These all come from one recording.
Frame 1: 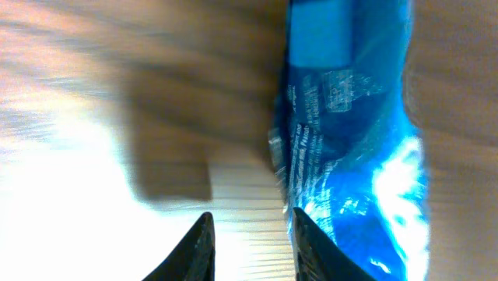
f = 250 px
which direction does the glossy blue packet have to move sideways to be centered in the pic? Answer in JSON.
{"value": "left"}
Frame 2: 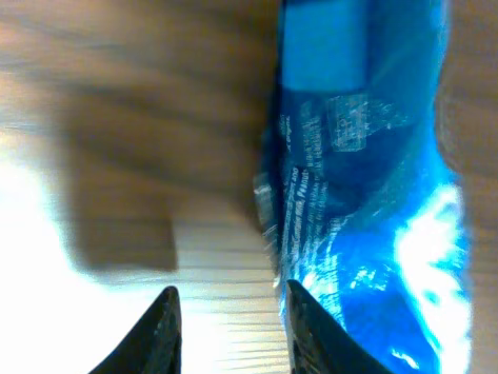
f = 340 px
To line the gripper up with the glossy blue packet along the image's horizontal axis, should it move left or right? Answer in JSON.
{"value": "right"}
